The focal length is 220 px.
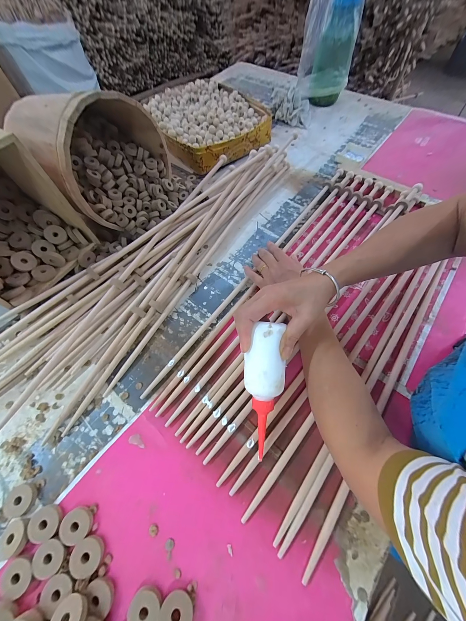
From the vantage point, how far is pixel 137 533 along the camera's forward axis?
10.95 inches

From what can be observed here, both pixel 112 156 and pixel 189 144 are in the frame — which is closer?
pixel 112 156

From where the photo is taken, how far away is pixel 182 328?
1.355 feet

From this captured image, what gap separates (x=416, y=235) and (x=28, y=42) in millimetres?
2213

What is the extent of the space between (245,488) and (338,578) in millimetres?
133

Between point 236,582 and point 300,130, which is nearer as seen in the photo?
point 236,582

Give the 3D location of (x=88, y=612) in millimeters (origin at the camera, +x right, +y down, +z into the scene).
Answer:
(-155, 323, 237)

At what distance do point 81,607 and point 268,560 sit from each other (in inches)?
8.18

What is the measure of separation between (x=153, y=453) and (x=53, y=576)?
0.494 feet

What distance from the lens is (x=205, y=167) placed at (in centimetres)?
59.3

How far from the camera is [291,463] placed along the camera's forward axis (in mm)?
309

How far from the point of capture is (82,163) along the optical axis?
439 mm

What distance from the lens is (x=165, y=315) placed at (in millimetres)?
416

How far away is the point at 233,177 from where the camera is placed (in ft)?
1.672

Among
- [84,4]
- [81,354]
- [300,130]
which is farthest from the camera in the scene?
[84,4]

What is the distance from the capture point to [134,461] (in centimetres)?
31.6

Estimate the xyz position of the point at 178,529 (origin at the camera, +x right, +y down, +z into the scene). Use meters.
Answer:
(-0.068, 0.277, 0.280)

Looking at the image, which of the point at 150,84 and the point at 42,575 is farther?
the point at 150,84

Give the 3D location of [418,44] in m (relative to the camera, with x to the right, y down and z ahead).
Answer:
(0.754, -1.085, 0.902)

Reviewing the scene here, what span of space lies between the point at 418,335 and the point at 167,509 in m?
0.473

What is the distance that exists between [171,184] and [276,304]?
413 millimetres

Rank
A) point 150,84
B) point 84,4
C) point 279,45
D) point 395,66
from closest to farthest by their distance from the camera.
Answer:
point 395,66, point 279,45, point 84,4, point 150,84

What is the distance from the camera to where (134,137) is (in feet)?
1.605
